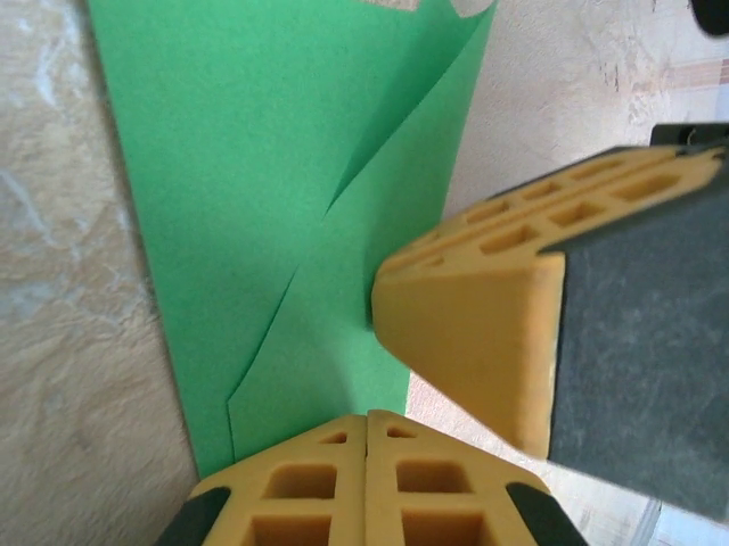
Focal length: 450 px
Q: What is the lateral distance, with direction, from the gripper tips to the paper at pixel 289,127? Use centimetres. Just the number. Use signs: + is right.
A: -1.2
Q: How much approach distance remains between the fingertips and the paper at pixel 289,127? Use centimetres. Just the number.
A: 0.7
